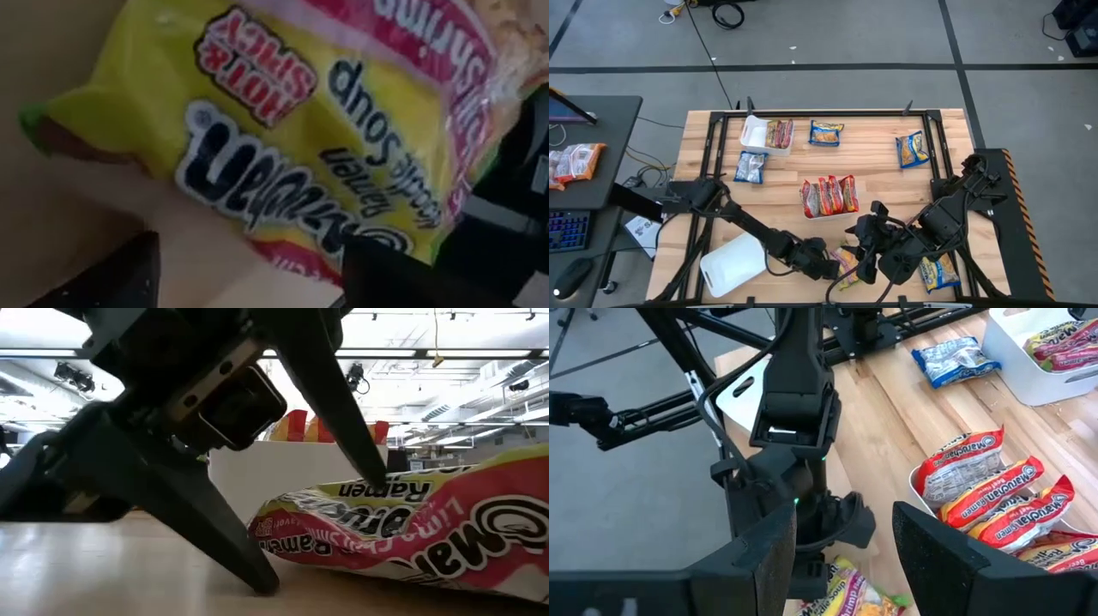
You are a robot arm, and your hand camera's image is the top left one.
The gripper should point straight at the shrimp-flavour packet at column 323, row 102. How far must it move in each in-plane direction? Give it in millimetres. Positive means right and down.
(11, -39)
